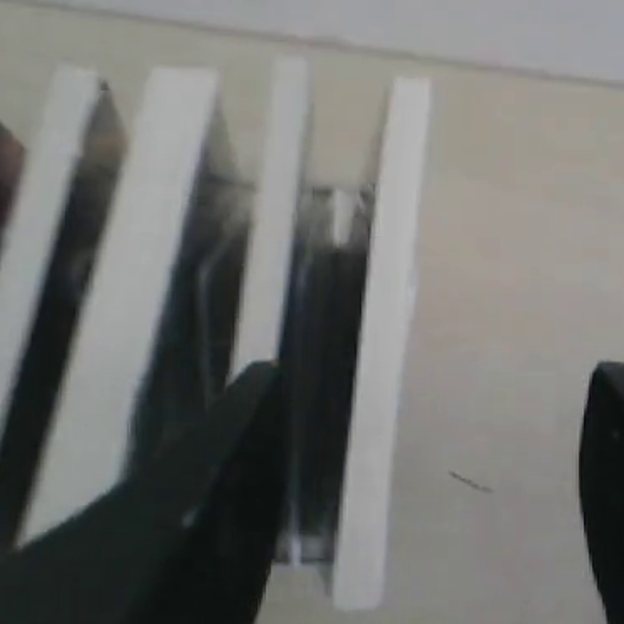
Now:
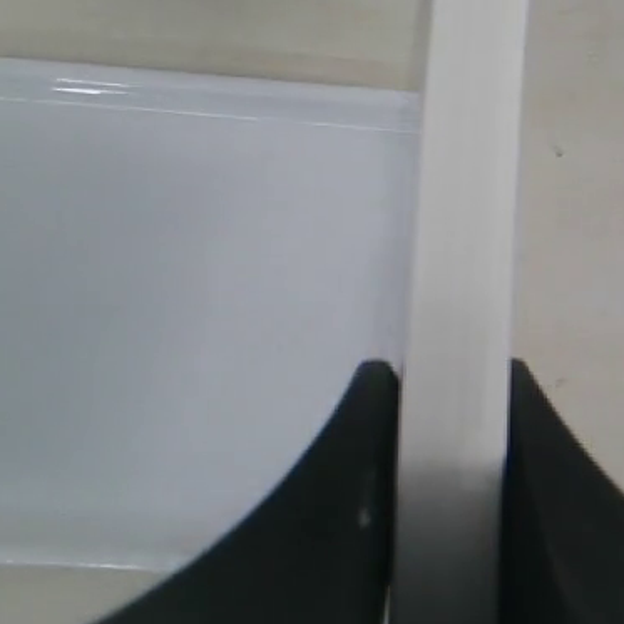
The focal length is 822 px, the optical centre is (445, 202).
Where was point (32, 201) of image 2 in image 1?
out of view
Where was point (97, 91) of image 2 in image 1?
out of view
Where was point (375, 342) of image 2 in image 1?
out of view
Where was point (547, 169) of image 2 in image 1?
out of view
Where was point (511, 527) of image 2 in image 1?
on the gripper
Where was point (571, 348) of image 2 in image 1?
out of view
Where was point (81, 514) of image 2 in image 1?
out of view
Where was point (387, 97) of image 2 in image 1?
out of view
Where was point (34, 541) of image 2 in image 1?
out of view
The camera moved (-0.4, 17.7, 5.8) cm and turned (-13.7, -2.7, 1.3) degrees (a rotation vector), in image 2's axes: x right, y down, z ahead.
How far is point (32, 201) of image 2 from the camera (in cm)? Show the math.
Match in image 1: out of view, so can't triangulate
Depth by eye ≈ 33.9 cm
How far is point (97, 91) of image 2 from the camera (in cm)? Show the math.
Match in image 1: out of view, so can't triangulate
Depth by eye ≈ 34.3 cm
